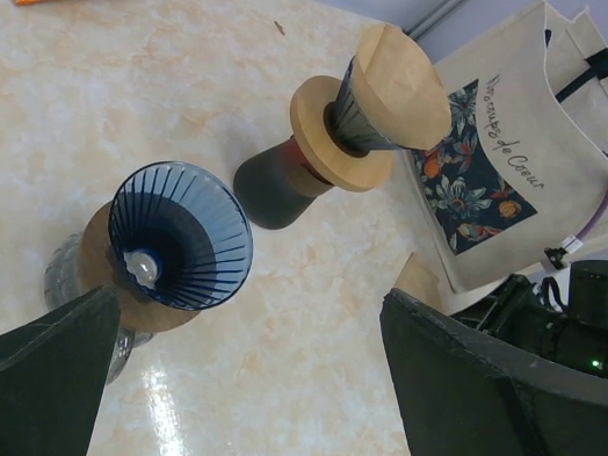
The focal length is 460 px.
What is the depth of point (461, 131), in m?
0.621
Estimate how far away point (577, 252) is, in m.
0.582
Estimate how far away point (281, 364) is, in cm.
47.2
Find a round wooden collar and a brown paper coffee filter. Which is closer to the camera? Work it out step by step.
Round wooden collar: pixel (143, 316), depth ≈ 28.4 cm
Brown paper coffee filter: pixel (396, 84), depth ≈ 37.1 cm
Compare the depths: 28.4 < 37.1
Closer: round wooden collar
